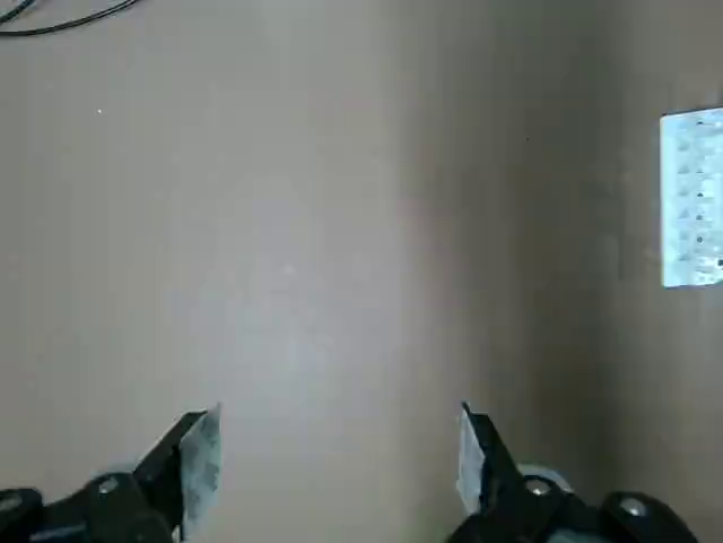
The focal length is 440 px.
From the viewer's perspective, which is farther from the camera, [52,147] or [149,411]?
[149,411]

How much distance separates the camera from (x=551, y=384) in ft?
1.99

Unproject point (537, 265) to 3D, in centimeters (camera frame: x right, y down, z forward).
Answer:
(22.9, -1.6, 57.8)

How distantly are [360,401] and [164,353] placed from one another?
10.96 inches

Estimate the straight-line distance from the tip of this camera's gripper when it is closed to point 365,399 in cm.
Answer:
46.9

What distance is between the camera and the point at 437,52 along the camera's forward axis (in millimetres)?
533

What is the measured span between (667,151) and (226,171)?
0.56m

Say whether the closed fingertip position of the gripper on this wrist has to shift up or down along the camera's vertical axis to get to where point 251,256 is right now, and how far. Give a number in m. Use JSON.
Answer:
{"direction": "up", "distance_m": 0.079}

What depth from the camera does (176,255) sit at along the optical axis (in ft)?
1.89

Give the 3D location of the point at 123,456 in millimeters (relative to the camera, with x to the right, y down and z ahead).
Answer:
(-346, 258, 627)

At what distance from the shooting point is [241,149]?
0.55 meters

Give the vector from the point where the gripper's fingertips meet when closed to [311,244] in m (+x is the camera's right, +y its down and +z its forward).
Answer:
(-0.060, -0.093, 0.418)

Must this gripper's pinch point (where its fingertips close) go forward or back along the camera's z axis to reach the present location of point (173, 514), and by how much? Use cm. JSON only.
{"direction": "back", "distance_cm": 3.9}

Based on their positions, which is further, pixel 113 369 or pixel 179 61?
pixel 113 369

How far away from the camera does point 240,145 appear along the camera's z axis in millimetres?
552

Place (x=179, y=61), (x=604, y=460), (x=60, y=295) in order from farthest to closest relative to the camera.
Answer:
(x=604, y=460) > (x=60, y=295) > (x=179, y=61)

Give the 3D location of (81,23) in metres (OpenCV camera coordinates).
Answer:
(-0.341, -0.308, 0.526)

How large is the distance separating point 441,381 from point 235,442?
30.4 centimetres

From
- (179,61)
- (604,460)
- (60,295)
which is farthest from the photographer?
(604,460)

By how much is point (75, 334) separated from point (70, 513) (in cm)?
60.1

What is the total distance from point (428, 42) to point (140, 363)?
56.5 cm

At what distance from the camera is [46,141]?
0.55 metres

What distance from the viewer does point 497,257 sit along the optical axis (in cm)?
57.7

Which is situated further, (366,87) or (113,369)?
(113,369)

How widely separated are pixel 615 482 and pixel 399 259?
1.498ft

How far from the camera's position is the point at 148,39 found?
0.53 metres

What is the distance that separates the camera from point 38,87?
21.28 inches
